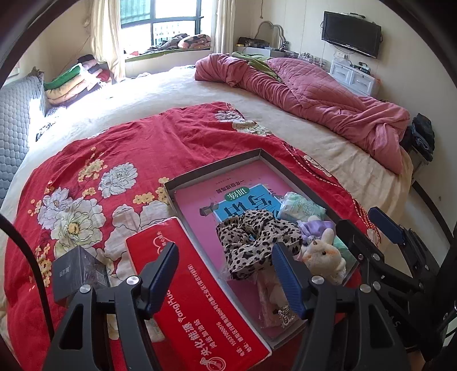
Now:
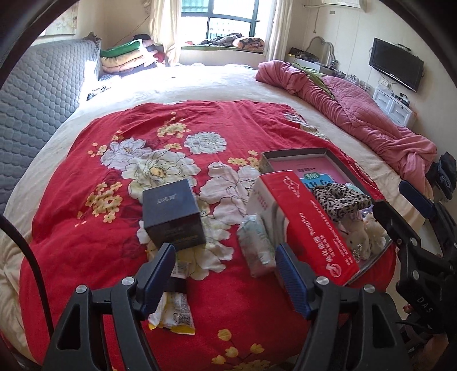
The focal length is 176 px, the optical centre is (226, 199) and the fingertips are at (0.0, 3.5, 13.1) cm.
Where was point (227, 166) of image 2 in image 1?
[130, 209]
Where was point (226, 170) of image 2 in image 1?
[128, 215]
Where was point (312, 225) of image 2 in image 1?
[182, 308]
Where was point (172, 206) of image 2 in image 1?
[67, 279]
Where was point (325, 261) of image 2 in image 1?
[200, 354]
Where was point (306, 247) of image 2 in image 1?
[172, 338]
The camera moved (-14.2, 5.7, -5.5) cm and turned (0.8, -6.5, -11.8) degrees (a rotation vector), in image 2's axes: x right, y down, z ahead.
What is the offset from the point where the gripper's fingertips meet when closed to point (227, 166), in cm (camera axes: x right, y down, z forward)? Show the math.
Same point in image 1: (130, 209)
Lens distortion: too large to triangulate
Estimated depth ≈ 35.1 cm
Right of the camera ≈ 0.1 cm
Down from the camera ≈ -6.7 cm
Offset = (right, down, depth) - fingertips = (0.1, -6.7, 35.1) - (0.0, 3.5, 13.1) = (0.1, -10.2, 22.0) cm
Between the fingers? no
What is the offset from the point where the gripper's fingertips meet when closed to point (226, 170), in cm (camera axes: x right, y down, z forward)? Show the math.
Same point in image 1: (128, 215)
Lens distortion: too large to triangulate
Estimated depth ≈ 34.5 cm
Right of the camera = (x - centre x) × depth / focal length = (226 - 226) × 34.5 / 176 = 0.0 cm
Down from the camera = (y - centre y) × depth / focal length = (170 - 199) × 34.5 / 176 = -5.7 cm
Offset = (right, down, depth) - fingertips = (0.0, -5.7, 34.5) - (0.0, 3.5, 13.1) = (0.0, -9.2, 21.4) cm
Between the fingers? no
